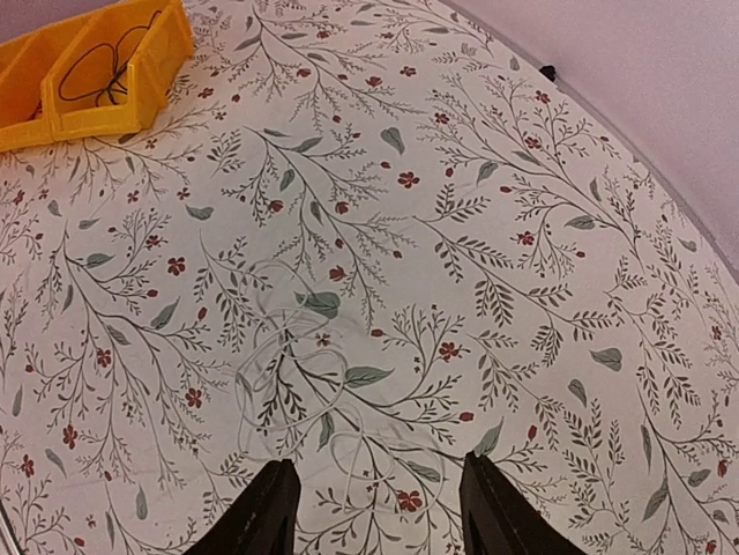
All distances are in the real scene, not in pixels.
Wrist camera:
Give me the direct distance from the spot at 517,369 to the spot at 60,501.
37.3 cm.

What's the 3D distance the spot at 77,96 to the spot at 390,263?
38.6 cm.

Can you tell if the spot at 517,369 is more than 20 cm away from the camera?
Yep.

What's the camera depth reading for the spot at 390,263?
28.9 cm.

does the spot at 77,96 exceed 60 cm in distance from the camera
Nope.

